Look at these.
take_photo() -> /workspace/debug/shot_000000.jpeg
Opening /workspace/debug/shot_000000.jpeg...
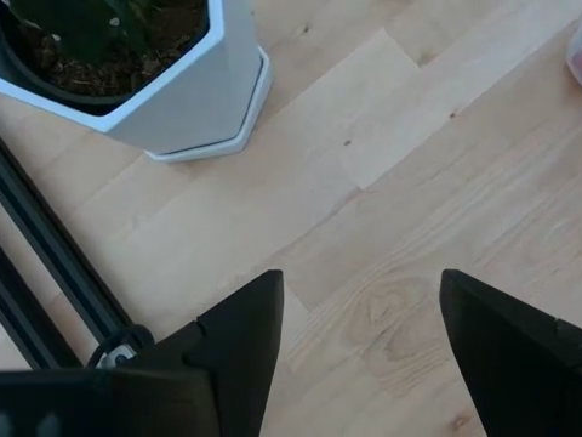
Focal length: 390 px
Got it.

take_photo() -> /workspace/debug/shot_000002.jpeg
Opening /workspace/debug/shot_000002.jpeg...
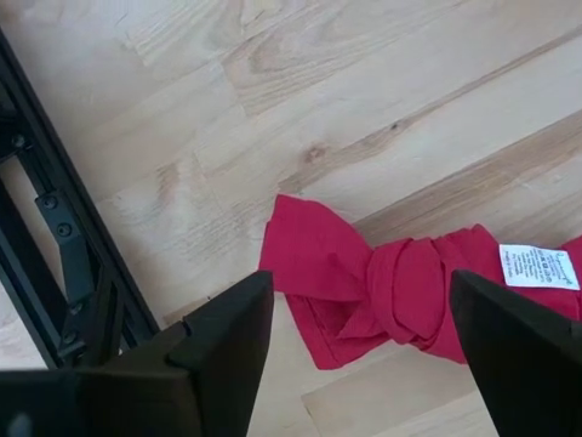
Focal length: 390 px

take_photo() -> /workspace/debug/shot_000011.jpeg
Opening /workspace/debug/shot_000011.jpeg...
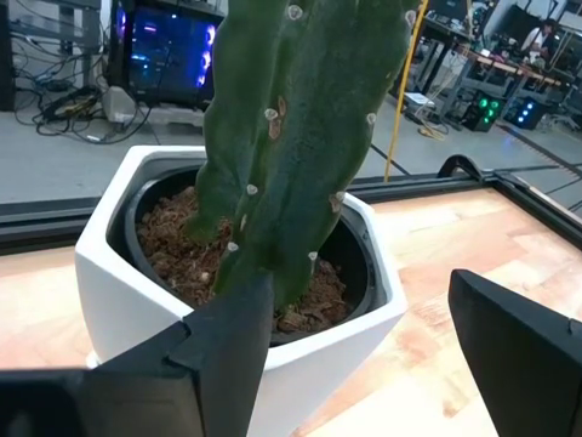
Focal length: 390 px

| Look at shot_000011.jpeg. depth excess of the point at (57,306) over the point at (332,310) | 0.094 metres |
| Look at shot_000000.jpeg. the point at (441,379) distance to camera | 0.285 metres |
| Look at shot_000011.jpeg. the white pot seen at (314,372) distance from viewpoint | 0.152 metres |
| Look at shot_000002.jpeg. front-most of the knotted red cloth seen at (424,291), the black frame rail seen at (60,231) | the knotted red cloth |
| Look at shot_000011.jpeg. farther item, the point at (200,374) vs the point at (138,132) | the point at (138,132) |
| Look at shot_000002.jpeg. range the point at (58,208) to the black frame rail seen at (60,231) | 0.015 metres |
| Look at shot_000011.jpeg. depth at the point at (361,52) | 0.111 metres |
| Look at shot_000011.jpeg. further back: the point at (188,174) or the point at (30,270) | the point at (30,270) |
